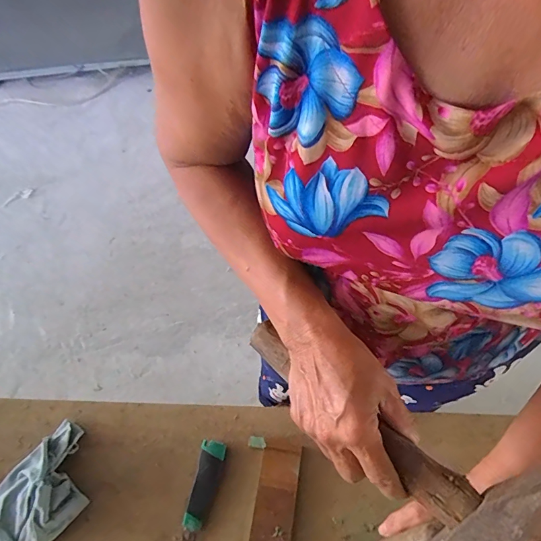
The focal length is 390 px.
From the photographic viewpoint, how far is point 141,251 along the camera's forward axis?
5.014ft

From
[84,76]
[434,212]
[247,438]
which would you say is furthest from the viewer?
[84,76]

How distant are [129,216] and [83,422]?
110.7 centimetres

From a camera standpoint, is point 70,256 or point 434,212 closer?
point 434,212

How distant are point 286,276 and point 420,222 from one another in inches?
4.90

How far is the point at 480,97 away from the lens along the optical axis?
184 millimetres

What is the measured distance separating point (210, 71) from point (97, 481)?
0.604 m

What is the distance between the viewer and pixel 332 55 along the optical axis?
0.627 feet

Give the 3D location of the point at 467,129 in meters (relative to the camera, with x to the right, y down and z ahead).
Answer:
(0.090, -0.063, 0.185)

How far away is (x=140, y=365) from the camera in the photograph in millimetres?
1242

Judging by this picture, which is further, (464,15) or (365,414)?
(365,414)

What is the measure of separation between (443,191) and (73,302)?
141.3 centimetres

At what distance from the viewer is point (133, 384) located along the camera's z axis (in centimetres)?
120.4

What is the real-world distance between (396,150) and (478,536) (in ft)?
0.849

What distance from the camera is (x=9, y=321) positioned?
1334mm

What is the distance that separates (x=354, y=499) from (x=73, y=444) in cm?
44.4

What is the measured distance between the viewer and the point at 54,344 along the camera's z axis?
1279 mm

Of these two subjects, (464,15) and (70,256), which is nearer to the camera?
(464,15)

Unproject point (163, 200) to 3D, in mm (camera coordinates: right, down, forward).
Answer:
(-434, -277, 1638)

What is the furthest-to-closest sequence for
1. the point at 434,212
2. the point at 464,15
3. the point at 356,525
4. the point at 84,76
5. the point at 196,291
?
the point at 84,76
the point at 196,291
the point at 356,525
the point at 434,212
the point at 464,15

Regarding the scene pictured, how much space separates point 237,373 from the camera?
48.11 inches

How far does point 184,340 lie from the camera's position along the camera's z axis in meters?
1.294

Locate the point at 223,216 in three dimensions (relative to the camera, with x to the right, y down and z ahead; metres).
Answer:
(-0.040, -0.045, 0.341)
